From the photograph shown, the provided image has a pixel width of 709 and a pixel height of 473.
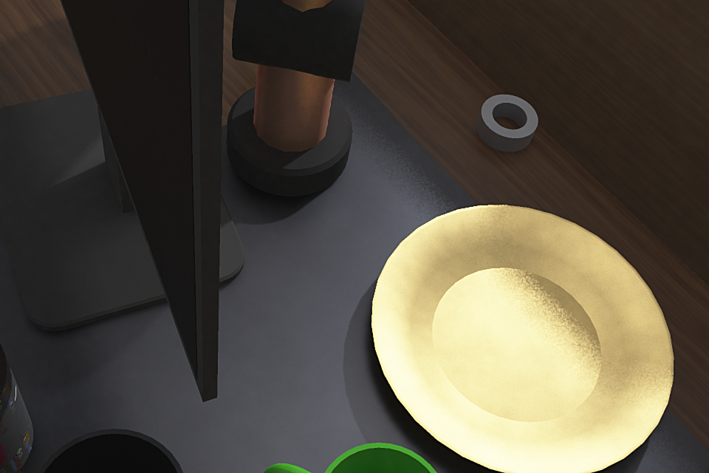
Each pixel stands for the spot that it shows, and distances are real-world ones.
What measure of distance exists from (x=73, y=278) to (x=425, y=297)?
0.267m

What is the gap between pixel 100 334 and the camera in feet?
2.237

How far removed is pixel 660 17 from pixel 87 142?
600 mm

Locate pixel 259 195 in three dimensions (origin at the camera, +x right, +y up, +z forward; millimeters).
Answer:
(-79, 34, 772)

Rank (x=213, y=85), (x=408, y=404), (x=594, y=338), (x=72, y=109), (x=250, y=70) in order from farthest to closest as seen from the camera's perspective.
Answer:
(x=250, y=70)
(x=72, y=109)
(x=594, y=338)
(x=408, y=404)
(x=213, y=85)

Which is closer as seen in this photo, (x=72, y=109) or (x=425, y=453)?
(x=425, y=453)

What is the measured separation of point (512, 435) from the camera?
66.9 cm

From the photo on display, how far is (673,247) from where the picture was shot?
43.99 inches

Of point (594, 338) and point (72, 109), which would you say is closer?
point (594, 338)

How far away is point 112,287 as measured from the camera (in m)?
0.694

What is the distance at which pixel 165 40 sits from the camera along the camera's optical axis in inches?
13.06

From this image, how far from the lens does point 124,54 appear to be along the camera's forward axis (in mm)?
433

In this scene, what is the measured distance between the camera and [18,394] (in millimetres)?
579

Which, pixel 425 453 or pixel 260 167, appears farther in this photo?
pixel 260 167

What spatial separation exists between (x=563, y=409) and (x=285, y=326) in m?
0.217

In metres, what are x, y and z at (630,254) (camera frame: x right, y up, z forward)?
(0.234, -0.015, 0.787)

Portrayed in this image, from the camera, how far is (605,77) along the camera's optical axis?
3.538 feet

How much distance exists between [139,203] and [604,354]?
386mm

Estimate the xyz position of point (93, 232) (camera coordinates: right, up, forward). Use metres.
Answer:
(-0.202, 0.003, 0.719)

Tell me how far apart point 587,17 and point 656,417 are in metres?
0.541

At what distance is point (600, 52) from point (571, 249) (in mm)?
391

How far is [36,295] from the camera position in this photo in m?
0.682

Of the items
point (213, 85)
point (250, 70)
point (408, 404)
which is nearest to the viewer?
point (213, 85)
